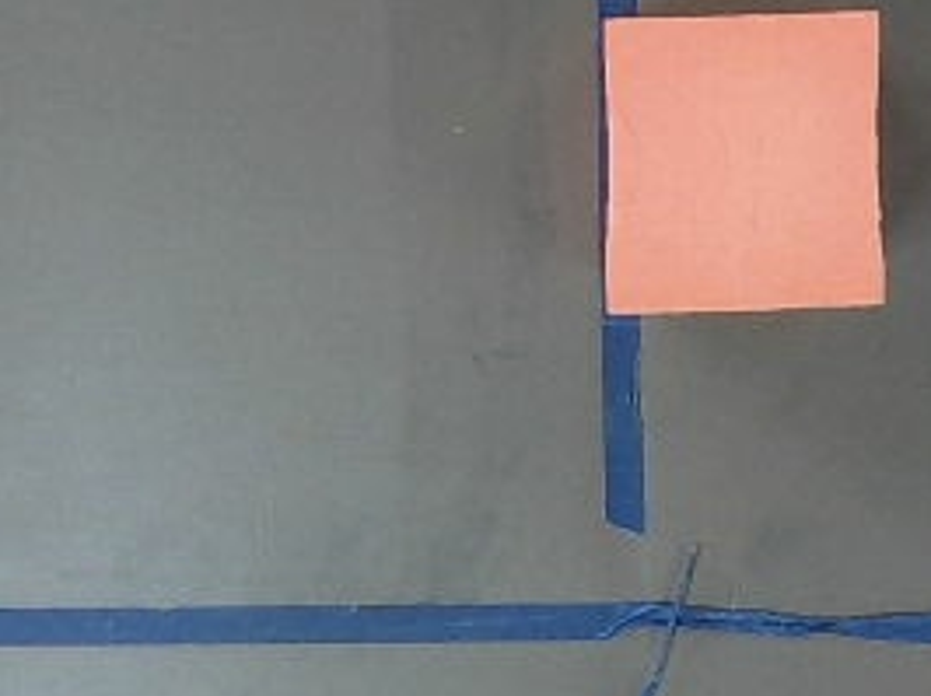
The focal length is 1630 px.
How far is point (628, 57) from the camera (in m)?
0.345
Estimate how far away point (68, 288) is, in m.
0.409
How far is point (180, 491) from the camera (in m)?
0.414
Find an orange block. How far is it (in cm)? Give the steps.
Location: (747, 117)
Endpoints: (737, 18), (746, 308)
Apparent size = sqrt((746 - 737)**2 + (308 - 18)**2) = 290 px
Physical size ~ 6.2 cm
Distance from the camera = focal length * physical size / apparent size = 1630 * 6.2 / 290 = 34.8 cm
